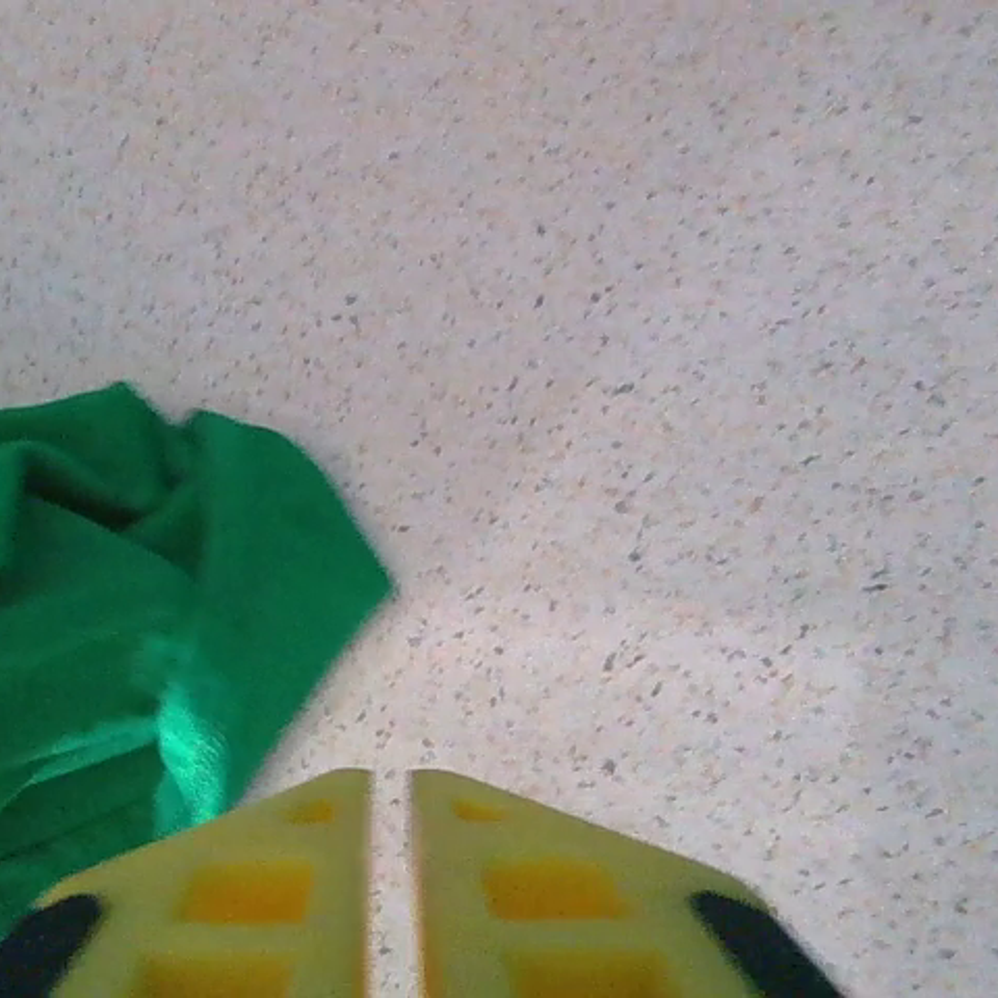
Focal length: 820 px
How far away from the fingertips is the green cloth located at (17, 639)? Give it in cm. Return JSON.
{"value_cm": 17.5}
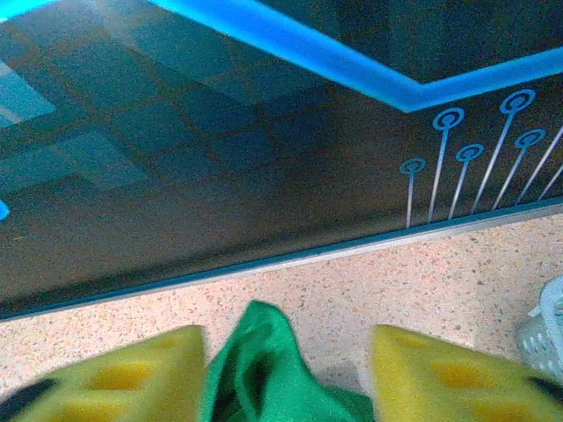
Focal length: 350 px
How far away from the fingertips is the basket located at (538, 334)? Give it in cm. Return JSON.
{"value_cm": 18.4}
